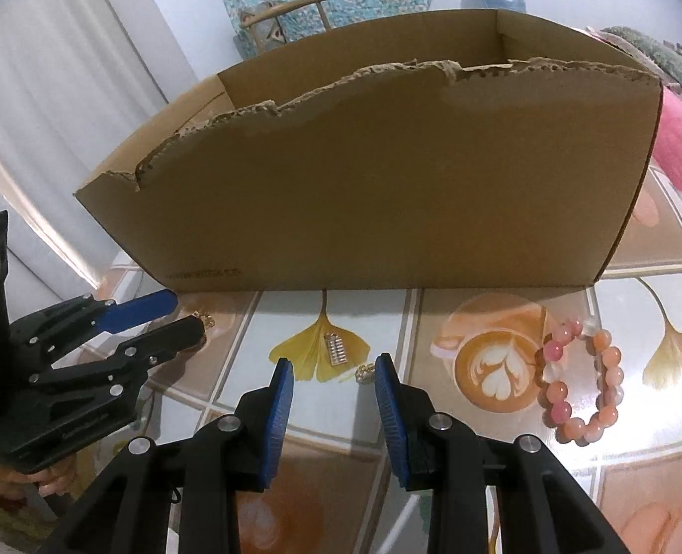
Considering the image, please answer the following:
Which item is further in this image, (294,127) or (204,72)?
(204,72)

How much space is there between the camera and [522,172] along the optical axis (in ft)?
0.286

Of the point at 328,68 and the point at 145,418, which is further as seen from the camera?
the point at 328,68

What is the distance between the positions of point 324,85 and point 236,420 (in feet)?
0.989

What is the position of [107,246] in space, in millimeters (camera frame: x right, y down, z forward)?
(-1014, -145, 1043)

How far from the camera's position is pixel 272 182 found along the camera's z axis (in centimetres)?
11.3

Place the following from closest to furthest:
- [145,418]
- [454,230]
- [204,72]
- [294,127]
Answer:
[294,127] → [454,230] → [145,418] → [204,72]

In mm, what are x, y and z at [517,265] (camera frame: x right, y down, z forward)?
(82, -6, 125)

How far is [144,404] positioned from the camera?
0.158m

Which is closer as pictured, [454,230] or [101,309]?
[454,230]

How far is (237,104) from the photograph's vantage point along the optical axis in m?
0.290

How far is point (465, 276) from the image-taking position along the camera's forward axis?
0.140 metres

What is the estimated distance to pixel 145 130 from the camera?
18.6 centimetres

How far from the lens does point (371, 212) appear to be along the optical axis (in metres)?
0.118

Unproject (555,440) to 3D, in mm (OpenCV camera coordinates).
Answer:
(89, 65, 88)

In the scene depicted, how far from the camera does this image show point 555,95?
61 mm

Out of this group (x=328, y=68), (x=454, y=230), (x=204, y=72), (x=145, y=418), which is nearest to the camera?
(x=454, y=230)

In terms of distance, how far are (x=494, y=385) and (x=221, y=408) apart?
0.135 meters

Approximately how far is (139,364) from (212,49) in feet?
5.977

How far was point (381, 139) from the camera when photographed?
9.0 cm

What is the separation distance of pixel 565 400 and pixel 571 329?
0.106 feet

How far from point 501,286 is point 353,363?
0.084 meters

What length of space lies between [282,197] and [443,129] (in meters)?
0.067
